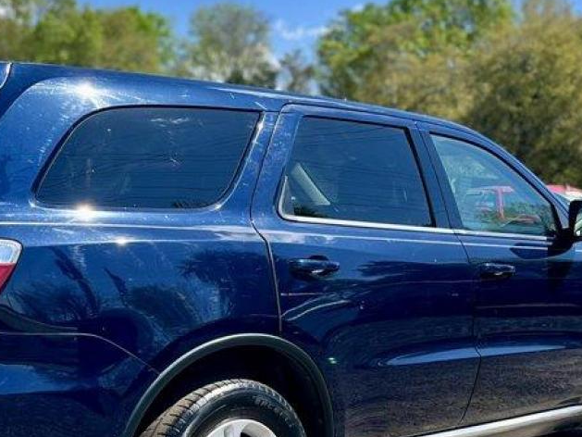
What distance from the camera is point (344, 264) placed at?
3849mm

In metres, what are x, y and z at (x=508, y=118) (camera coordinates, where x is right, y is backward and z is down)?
(8.78, -42.29, -4.03)

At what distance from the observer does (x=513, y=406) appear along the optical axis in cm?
473

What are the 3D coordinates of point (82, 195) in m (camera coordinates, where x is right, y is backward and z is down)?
(-0.67, -3.24, -0.07)

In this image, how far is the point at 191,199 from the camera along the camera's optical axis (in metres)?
3.53

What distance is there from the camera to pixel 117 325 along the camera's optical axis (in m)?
3.13

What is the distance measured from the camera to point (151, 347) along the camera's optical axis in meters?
3.20

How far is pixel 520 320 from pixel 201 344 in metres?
1.91

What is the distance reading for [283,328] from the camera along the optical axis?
3.59m

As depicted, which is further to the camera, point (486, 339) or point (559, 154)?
point (559, 154)

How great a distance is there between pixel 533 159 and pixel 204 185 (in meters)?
39.3

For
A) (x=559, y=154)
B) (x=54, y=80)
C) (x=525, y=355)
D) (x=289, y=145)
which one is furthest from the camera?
(x=559, y=154)

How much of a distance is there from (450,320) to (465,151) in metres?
0.93

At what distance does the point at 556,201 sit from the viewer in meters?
5.16

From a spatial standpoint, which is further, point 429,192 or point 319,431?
point 429,192

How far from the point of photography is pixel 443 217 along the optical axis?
4.48 m

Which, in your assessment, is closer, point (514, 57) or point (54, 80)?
point (54, 80)

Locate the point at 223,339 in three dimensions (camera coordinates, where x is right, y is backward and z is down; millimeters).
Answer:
(-229, -3398, 409)

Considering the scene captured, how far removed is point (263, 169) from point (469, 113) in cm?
4163

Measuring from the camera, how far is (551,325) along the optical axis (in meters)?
4.88

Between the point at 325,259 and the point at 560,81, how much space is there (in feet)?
129

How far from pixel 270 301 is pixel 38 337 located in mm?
906

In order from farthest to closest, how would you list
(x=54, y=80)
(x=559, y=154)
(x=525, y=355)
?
1. (x=559, y=154)
2. (x=525, y=355)
3. (x=54, y=80)
